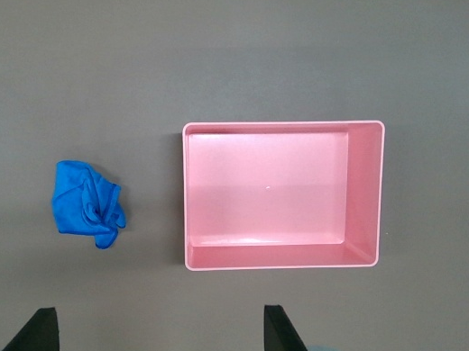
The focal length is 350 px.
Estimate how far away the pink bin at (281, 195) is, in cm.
59.2
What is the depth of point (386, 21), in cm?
61.3
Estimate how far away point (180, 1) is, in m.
0.61
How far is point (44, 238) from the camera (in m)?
0.66
